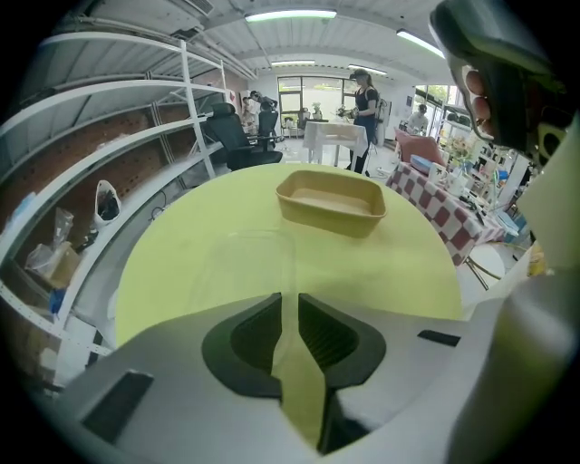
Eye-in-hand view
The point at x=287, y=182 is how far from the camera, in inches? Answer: 9.5
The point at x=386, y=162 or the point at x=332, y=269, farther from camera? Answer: point at x=386, y=162
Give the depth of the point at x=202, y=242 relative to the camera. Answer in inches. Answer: 7.9
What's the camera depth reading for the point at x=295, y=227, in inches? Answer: 8.5
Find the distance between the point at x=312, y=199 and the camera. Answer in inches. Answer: 10.1
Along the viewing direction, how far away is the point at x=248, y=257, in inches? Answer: 7.1
